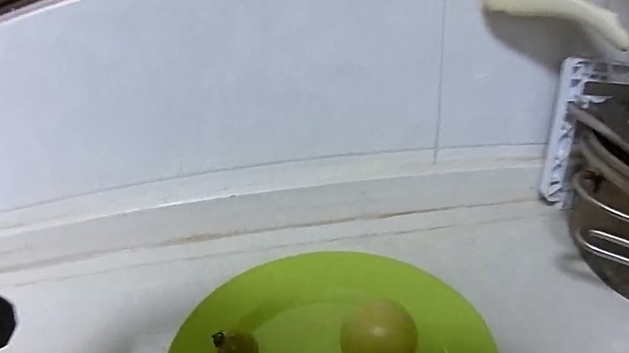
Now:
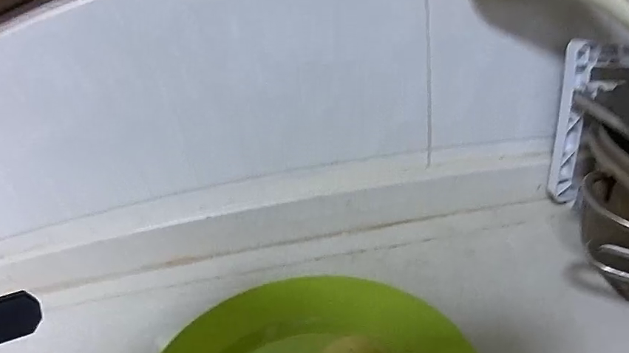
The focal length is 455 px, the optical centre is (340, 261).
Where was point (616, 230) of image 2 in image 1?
[605, 218]
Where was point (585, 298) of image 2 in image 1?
[574, 284]
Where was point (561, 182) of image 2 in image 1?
[552, 184]
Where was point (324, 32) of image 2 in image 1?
[354, 35]
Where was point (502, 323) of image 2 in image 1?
[502, 300]
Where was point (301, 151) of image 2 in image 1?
[324, 141]
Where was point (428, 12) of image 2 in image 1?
[445, 25]
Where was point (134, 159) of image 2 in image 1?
[168, 137]
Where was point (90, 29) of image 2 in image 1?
[142, 11]
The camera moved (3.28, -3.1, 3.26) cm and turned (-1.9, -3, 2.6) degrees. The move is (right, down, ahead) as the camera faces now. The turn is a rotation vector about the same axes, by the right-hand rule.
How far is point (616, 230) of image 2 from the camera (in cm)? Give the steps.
Match in image 1: (605, 218)
Lens distortion: too large to triangulate
Depth by eye ≈ 28.1 cm
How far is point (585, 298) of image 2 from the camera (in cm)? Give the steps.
Match in image 1: (574, 284)
Lens distortion: too large to triangulate
Depth by eye ≈ 31.9 cm
